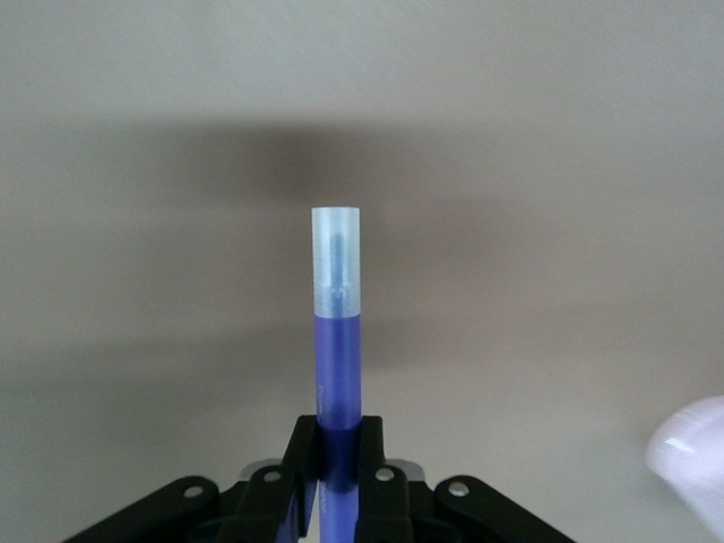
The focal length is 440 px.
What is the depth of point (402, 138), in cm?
19.1
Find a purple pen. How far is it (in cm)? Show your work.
Position in the image: (335, 225)
Edge pixels: (316, 375), (360, 374)
Span in the image = sqrt((360 - 316)**2 + (375 - 374)**2) = 44 px
True span ~ 1.5 cm
Distance = focal length * true span / span in the image = 440 * 1.5 / 44 = 15.0 cm
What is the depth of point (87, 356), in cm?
21.0
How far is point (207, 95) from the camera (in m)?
0.17
